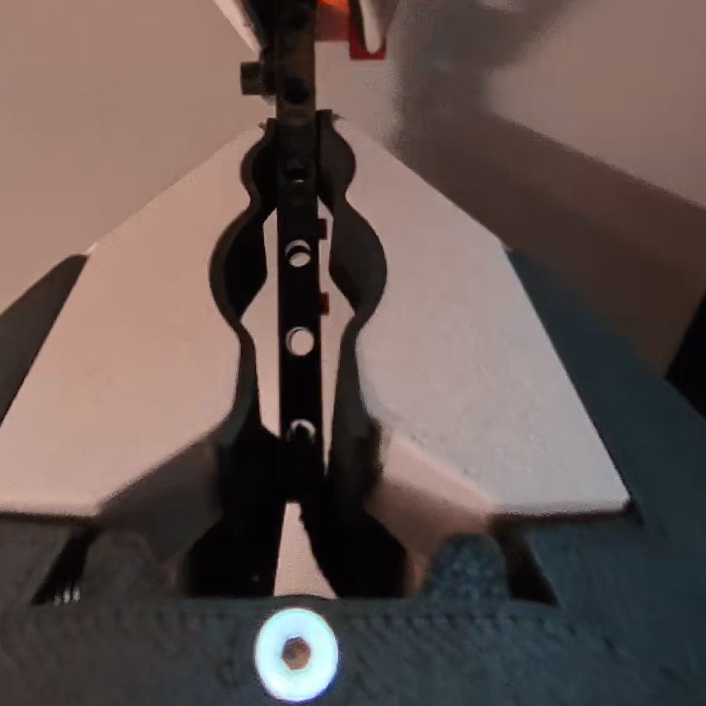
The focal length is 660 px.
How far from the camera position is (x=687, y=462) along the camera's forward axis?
74 millimetres

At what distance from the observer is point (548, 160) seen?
0.548 feet

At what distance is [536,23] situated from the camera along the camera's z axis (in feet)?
0.543

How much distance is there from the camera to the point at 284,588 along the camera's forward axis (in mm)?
191

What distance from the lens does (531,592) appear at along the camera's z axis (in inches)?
2.64

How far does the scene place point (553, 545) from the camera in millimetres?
68
